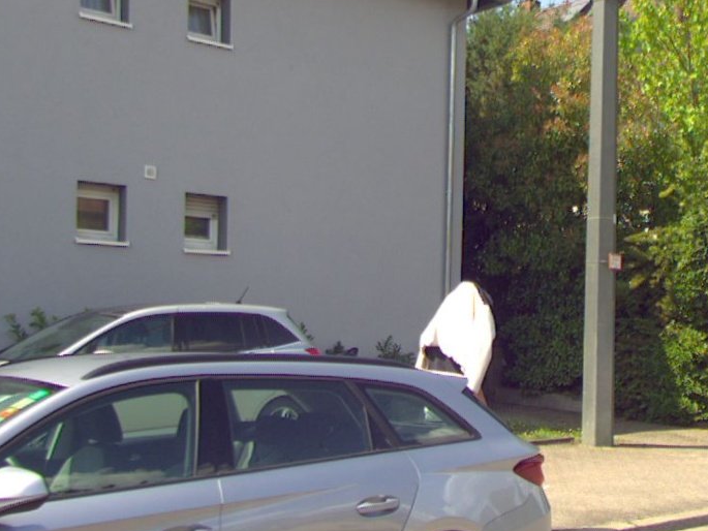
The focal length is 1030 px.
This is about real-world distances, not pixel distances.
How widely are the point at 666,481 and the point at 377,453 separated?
6691 millimetres

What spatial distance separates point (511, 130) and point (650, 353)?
170 inches

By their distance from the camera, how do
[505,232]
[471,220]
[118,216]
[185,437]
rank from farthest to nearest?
[471,220] > [505,232] > [118,216] > [185,437]

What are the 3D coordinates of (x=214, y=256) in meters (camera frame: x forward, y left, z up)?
(14.28, 1.89, 0.10)

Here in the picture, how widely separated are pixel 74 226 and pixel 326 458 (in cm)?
954

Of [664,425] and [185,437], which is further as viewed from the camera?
[664,425]

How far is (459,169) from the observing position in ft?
67.6

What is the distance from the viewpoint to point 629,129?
1654 cm

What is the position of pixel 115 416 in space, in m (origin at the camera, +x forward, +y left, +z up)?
(4.77, 1.09, -0.67)

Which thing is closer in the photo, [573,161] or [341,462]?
[341,462]

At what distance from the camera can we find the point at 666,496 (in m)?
9.30

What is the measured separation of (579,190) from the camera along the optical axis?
16845mm

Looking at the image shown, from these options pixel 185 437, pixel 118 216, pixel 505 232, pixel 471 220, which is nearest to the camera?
pixel 185 437

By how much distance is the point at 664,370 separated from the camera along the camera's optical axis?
655 inches

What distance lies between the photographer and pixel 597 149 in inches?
530

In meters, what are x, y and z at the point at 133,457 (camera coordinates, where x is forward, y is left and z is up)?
(4.67, 0.99, -0.84)

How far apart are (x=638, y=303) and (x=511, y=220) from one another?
3.05 meters

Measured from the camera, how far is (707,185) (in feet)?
51.7

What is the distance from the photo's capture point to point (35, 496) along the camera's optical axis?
16.1 feet

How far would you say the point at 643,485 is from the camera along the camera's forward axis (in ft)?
32.3

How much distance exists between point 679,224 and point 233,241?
23.5 ft

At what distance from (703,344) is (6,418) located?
14395mm

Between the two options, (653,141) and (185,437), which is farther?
(653,141)
